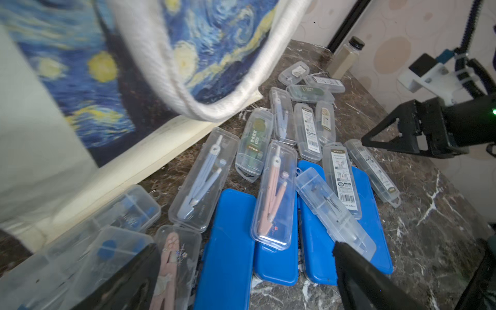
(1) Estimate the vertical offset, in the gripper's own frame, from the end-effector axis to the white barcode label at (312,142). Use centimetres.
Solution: You'd move 3.9 centimetres down.
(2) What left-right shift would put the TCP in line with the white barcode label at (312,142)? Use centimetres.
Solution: I'd say 12.3 centimetres right.
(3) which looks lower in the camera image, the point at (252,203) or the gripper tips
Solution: In the camera image, the gripper tips appear lower than the point at (252,203).
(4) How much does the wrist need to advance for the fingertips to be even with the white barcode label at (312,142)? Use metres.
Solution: Roughly 0.233 metres.
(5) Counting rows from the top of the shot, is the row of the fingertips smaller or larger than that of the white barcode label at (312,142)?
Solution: The row number is larger for the fingertips.
